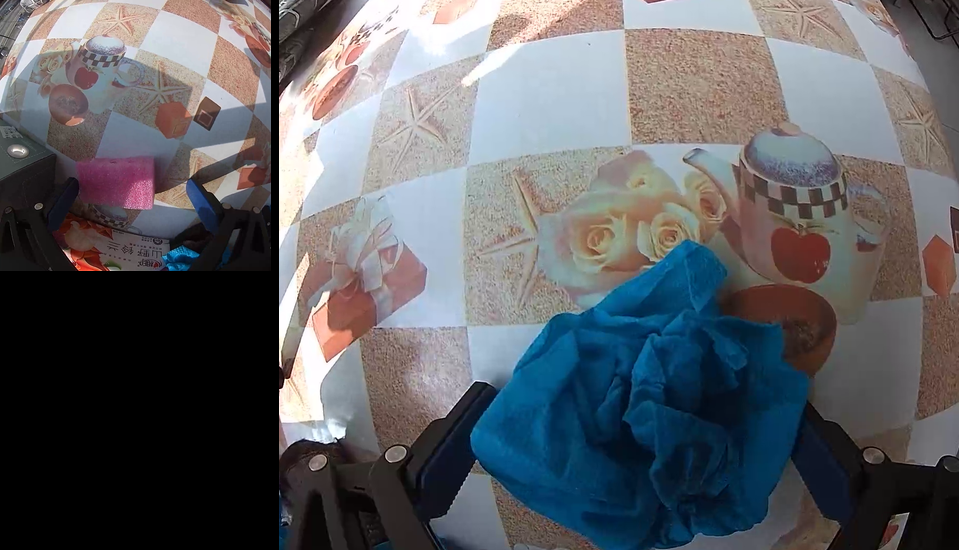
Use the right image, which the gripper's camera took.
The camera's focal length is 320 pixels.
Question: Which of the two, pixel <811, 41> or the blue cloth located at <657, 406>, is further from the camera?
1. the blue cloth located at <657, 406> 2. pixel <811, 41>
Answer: 2

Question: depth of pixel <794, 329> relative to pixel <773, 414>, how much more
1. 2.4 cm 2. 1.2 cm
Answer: 1

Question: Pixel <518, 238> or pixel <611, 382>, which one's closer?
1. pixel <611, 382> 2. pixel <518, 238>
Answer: 1

